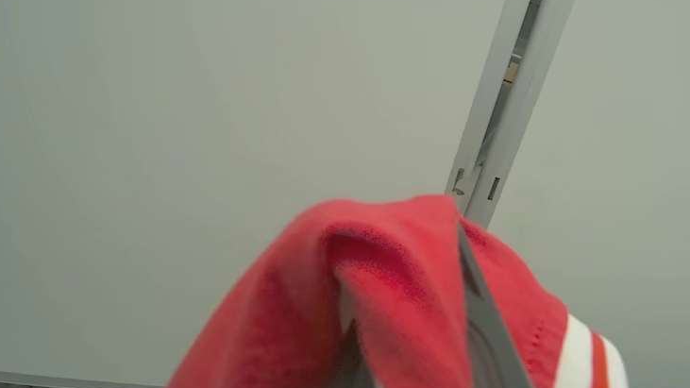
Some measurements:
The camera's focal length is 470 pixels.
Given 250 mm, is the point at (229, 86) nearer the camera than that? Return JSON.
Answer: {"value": false}
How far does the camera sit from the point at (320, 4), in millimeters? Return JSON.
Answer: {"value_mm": 546}
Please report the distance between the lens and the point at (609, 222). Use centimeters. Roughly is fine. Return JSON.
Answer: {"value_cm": 68}
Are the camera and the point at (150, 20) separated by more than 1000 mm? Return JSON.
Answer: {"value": false}
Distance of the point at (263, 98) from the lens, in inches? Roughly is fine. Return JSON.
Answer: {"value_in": 23}
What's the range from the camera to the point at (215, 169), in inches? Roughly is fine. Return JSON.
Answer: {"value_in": 24}
